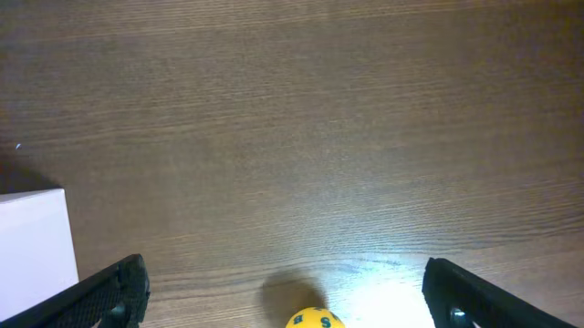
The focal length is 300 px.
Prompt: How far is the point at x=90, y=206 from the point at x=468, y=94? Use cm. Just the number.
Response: 41.9

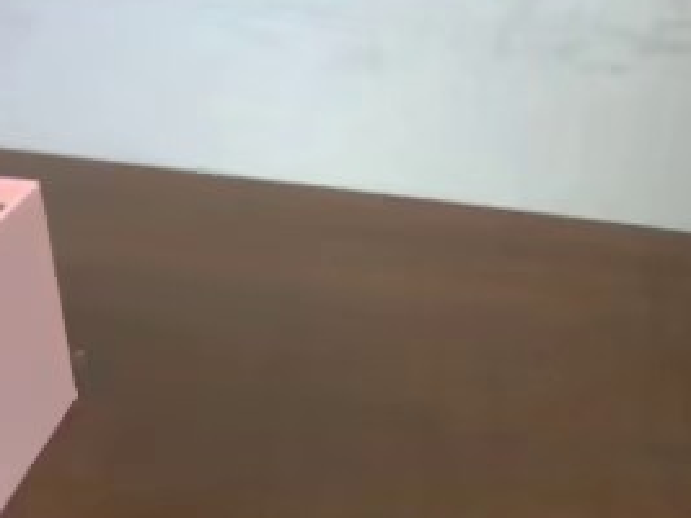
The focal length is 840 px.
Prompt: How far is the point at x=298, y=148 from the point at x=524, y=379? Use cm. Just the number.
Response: 28.1

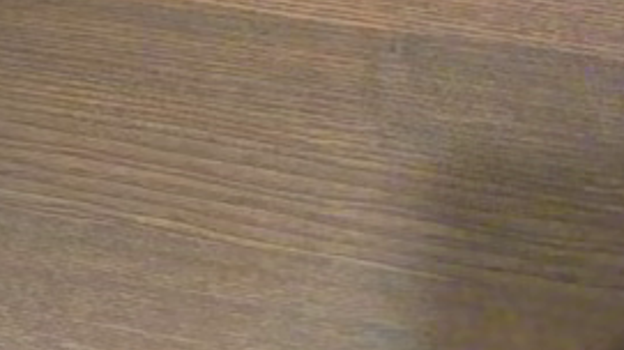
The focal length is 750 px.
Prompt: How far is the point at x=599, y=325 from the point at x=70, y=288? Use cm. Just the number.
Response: 23.0

